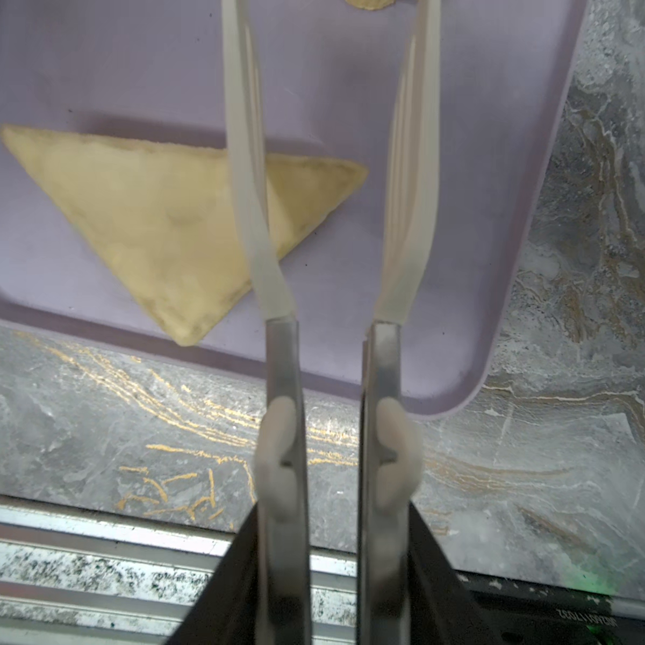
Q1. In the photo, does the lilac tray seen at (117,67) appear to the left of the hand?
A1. Yes.

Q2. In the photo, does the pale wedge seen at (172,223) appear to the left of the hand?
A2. Yes.

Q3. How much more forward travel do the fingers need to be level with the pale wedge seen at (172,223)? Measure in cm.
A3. 7

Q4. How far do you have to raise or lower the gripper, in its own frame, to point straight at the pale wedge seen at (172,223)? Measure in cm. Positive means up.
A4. 6

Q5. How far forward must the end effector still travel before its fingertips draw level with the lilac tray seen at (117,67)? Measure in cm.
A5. 14

